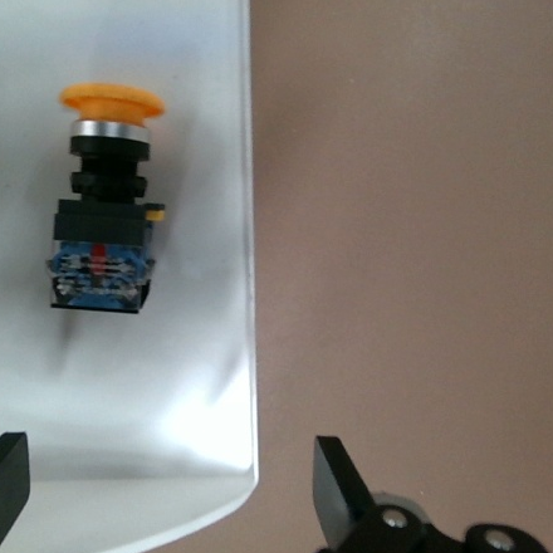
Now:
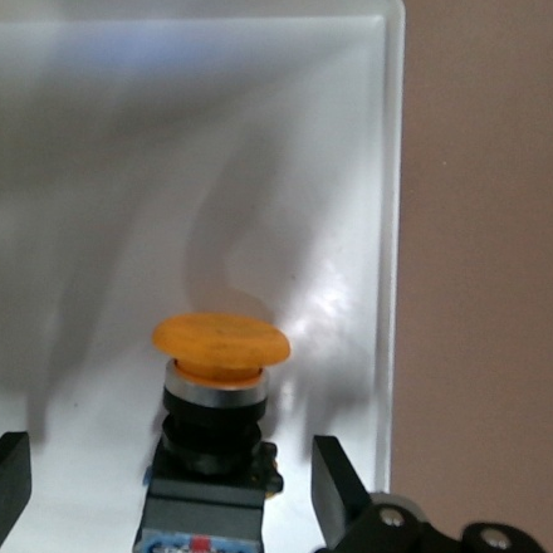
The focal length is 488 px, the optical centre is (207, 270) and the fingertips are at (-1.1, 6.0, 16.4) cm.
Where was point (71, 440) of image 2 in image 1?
[4, 210]
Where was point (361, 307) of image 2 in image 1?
[227, 99]
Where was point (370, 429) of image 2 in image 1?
[237, 191]
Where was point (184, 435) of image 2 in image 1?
[84, 168]
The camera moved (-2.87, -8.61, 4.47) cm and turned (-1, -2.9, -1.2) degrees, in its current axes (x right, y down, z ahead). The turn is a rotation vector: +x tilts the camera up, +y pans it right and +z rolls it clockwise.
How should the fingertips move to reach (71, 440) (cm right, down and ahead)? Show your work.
Same point in image 1: (4, 210)
Lens distortion: small
Corrected for the turn = (4, 210) rotated by (1, 2.9, 1.2) degrees = (33, 199)
Shift in y = 199 − 440 = -241 px
Pixels from centre = 199 − 270 = -71 px
Depth = (focal length × move down − pixels from centre × move ahead) ÷ shift = (488 × (-8.61) − (-71) × 4.47) ÷ (-241) = (-4201.68 − (-317.37)) ÷ (-241) = -3884.31 ÷ (-241) = 16.1 cm
Right of the camera = (x − centre x) × depth ÷ focal length = (71 − 207) × 16.1 ÷ 488 = -4.5 cm
Down from the camera = (y − centre y) × depth ÷ focal length = (440 − 270) × 16.1 ÷ 488 = 5.6 cm
From the fingertips = (right, down, depth) − fingertips = (-4.5, 5.6, 16.1) − (-1.1, 6.0, 16.4) = (-3.4, -0.4, -0.3) cm
Between the fingers? maybe
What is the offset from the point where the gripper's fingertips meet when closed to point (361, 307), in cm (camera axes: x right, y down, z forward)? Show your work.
Same point in image 1: (227, 99)
Lens distortion: small
Corrected for the turn = (227, 99) rotated by (1, 2.9, 1.2) degrees = (256, 89)
Shift in y = 89 − 307 = -218 px
Pixels from centre = 89 − 270 = -181 px
Depth = (focal length × move down − pixels from centre × move ahead) ÷ shift = (488 × (-8.61) − (-181) × 4.47) ÷ (-218) = (-4201.68 − (-809.07)) ÷ (-218) = -3392.61 ÷ (-218) = 15.6 cm
Right of the camera = (x − centre x) × depth ÷ focal length = (361 − 207) × 15.6 ÷ 488 = 4.9 cm
Down from the camera = (y − centre y) × depth ÷ focal length = (307 − 270) × 15.6 ÷ 488 = 1.2 cm
From the fingertips = (right, down, depth) − fingertips = (4.9, 1.2, 15.6) − (-1.1, 6.0, 16.4) = (6.0, -4.8, -0.8) cm
Between the fingers? no
